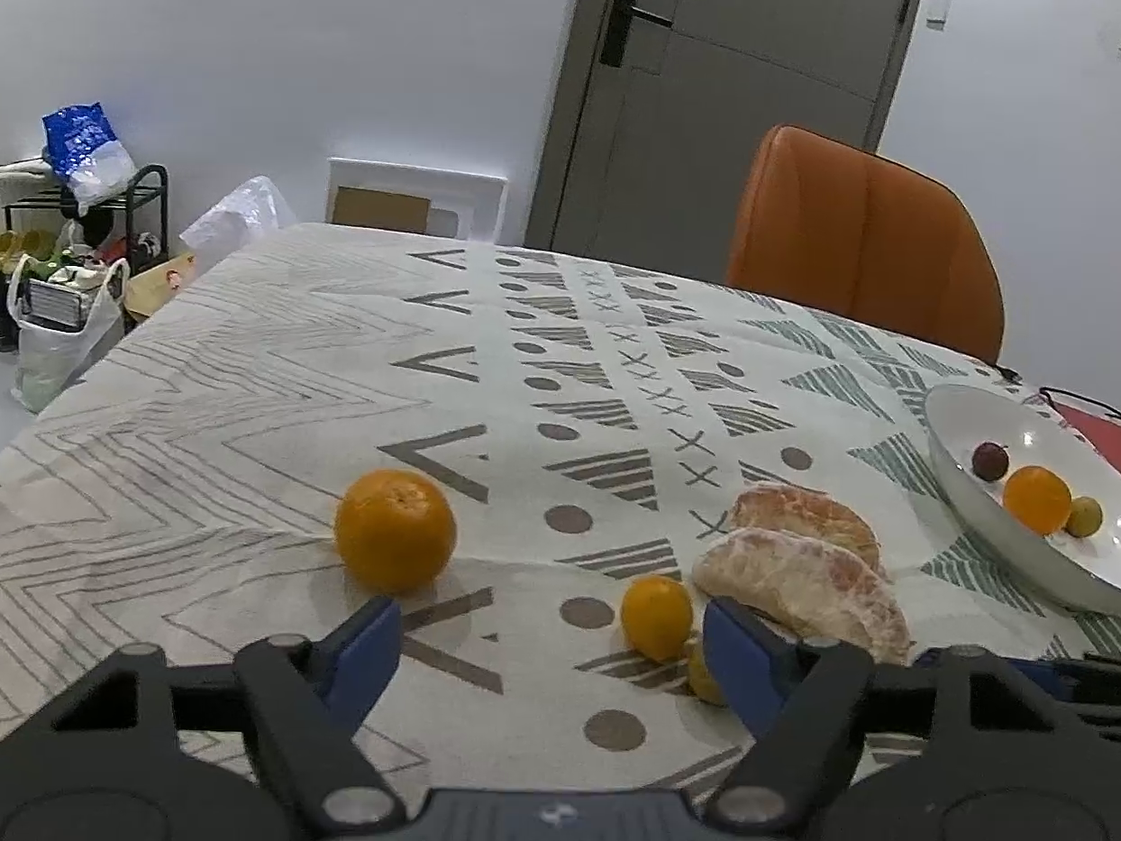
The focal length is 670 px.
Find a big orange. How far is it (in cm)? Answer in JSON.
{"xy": [394, 529], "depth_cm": 19.6}
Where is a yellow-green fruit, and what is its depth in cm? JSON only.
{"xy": [1085, 516], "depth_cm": 32.2}
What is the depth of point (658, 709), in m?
0.193
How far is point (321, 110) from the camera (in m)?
1.476
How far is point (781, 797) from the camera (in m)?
0.060
